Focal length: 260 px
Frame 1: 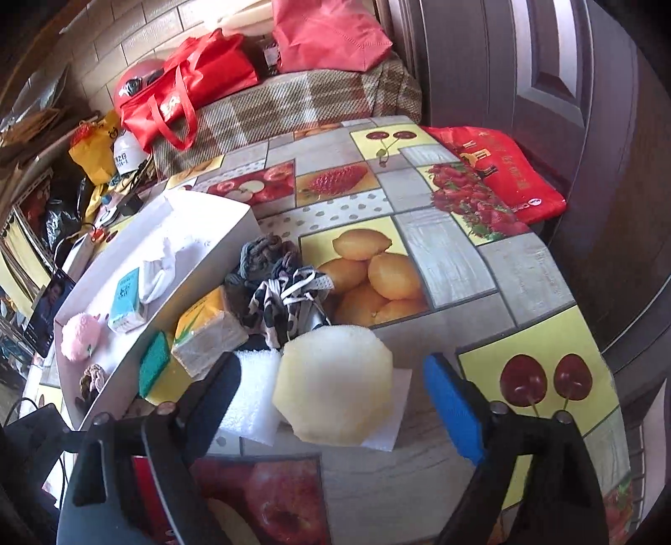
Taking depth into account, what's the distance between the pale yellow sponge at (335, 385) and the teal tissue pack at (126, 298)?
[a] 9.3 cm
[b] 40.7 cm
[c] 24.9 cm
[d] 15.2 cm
c
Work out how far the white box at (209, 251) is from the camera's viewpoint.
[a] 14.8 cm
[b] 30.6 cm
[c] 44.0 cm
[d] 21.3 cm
d
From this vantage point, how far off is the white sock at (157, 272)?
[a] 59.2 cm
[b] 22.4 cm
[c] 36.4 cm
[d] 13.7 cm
b
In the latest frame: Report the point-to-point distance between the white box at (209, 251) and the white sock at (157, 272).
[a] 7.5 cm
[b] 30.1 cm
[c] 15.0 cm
a
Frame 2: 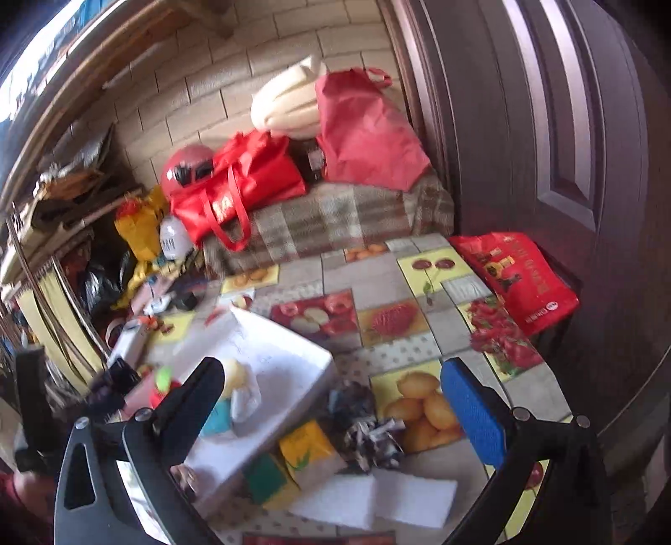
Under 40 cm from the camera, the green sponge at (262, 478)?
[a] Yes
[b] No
a
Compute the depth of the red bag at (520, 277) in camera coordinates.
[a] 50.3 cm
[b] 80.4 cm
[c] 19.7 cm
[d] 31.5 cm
a
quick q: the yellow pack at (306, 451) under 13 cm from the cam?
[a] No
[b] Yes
a
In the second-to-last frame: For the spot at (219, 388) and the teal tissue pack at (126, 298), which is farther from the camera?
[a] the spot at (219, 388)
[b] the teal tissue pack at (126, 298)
b
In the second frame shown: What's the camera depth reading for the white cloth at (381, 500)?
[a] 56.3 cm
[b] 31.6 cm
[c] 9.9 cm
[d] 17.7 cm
d
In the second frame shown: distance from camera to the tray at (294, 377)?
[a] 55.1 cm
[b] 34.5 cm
b
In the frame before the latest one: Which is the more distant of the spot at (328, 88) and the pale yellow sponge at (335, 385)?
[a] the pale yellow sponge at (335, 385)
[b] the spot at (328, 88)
b
